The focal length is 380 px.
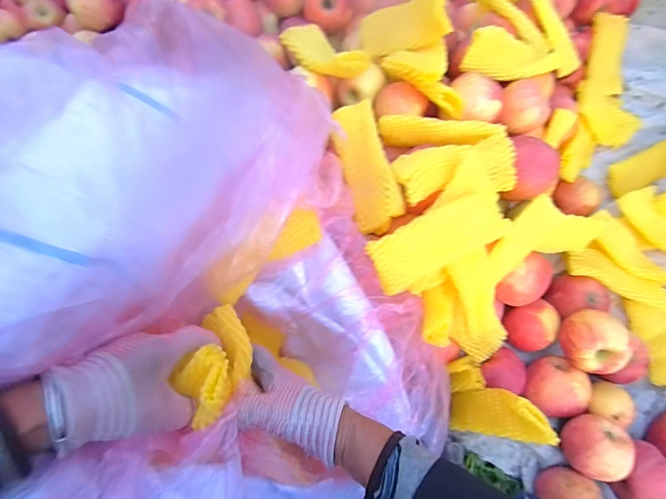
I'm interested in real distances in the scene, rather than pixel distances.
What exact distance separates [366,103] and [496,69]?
0.685ft

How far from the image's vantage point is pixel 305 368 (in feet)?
1.553

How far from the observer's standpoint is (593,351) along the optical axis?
0.489 metres

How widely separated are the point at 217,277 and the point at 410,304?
0.749ft

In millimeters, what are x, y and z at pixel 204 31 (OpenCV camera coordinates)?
(-112, -191, 333)

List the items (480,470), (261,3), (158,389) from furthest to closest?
(261,3) → (480,470) → (158,389)

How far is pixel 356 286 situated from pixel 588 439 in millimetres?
359

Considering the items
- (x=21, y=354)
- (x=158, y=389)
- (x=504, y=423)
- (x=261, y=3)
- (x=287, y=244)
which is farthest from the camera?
(x=261, y=3)

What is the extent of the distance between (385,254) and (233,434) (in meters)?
0.214

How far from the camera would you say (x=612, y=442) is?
46.7cm

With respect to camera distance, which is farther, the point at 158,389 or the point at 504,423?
the point at 504,423

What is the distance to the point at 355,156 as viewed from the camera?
464 millimetres

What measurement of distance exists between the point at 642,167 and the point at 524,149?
0.982 ft

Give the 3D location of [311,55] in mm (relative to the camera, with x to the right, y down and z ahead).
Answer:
(-31, -284, 555)

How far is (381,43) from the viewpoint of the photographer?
0.516m

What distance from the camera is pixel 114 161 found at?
0.936 ft

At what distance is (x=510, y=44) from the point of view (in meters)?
0.507

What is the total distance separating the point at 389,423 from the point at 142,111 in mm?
356

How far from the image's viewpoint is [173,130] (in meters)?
0.311

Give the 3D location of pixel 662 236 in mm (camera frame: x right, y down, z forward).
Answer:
(495, -20, 569)

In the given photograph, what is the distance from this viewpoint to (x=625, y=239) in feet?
1.850

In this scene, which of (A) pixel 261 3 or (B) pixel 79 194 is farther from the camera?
(A) pixel 261 3
